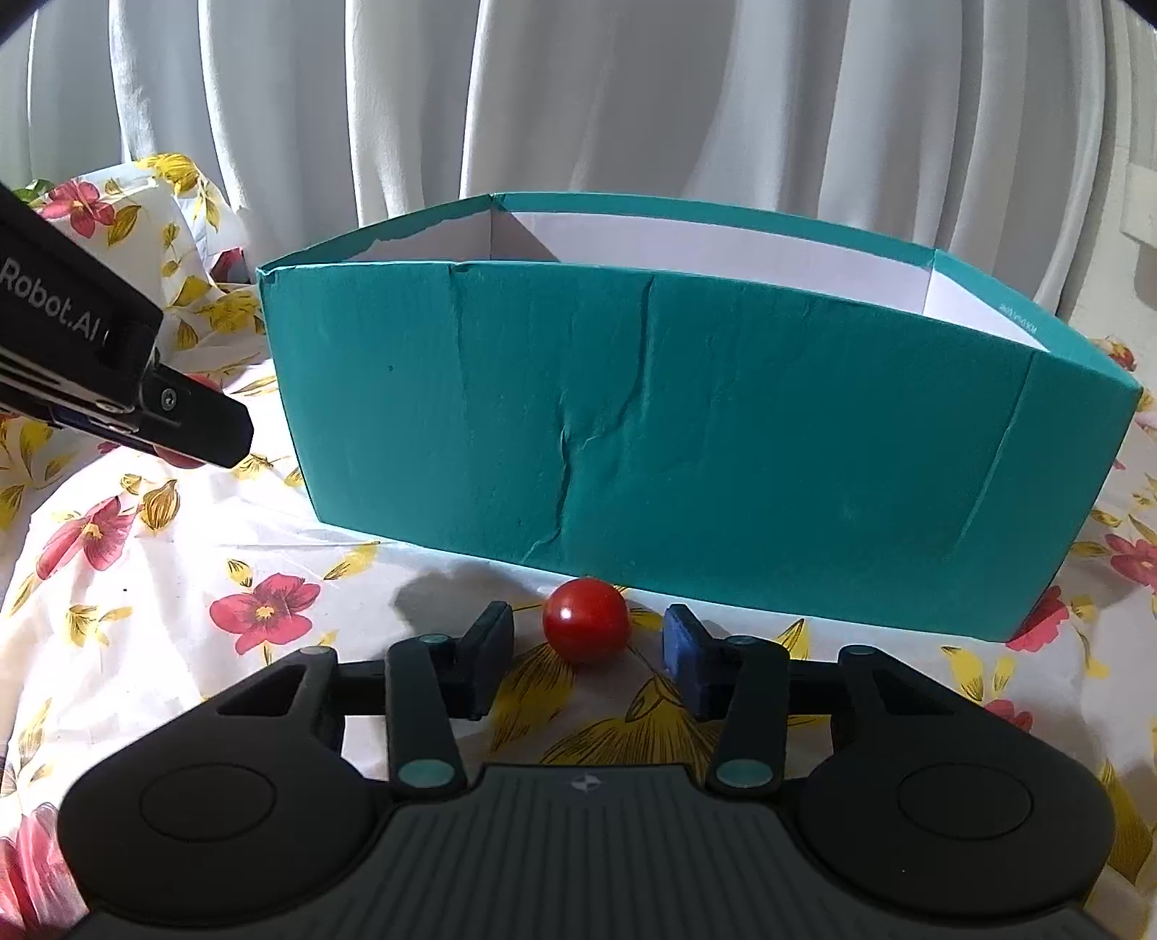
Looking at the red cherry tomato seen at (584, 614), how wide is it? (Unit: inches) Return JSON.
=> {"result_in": 1.0}
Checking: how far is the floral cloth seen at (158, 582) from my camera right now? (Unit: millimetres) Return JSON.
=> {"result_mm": 167}
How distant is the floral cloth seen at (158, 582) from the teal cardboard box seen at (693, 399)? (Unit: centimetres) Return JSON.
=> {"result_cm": 21.3}
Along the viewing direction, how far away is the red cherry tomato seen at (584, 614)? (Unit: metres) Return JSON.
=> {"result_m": 0.142}
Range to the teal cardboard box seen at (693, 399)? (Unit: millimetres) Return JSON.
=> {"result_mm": 131}
